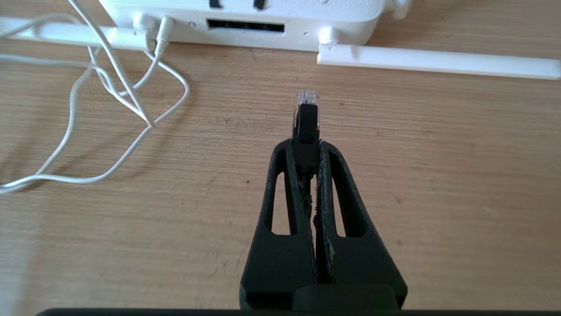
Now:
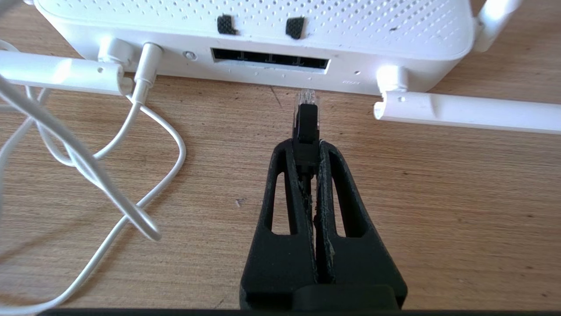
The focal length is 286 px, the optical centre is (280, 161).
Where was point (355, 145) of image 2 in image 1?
[307, 86]
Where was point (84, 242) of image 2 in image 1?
[124, 146]
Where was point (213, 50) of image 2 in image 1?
[207, 20]
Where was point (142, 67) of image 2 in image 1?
[161, 32]
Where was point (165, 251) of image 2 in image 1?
[177, 151]
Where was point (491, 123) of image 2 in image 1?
[394, 64]
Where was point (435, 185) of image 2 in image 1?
[363, 111]
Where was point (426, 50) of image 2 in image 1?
[348, 15]
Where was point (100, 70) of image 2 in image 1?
[135, 33]
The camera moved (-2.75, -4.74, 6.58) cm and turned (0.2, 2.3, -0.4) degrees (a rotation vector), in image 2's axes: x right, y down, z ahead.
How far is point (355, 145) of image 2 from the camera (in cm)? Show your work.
Match in image 1: (307, 86)
Lens distortion: small
Without the rotation = (307, 86) rotated by (-0.2, -2.3, 0.4) degrees = (296, 87)
Shift in x = 296 − 355 = -59 px
Pixels from centre = 296 − 280 = 16 px
Depth = (focal length × move right − pixels from centre × move ahead) / shift = (286 × (-2.75) − 16 × 6.58) / (-59) = (-786.5 − 105.28) / (-59) = -891.78 / (-59) = 15.1 cm
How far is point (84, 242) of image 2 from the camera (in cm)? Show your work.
Match in image 1: (124, 146)
Lens distortion: small
Without the rotation = (124, 146) rotated by (-0.2, -2.3, 0.4) degrees = (109, 146)
Shift in y = 146 − 242 = -96 px
Pixels from centre = 146 − 161 = -15 px
Depth = (focal length × move down − pixels from centre × move ahead) / shift = (286 × (-4.74) − (-15) × 6.58) / (-96) = (-1355.64 − (-98.7)) / (-96) = -1256.94 / (-96) = 13.1 cm
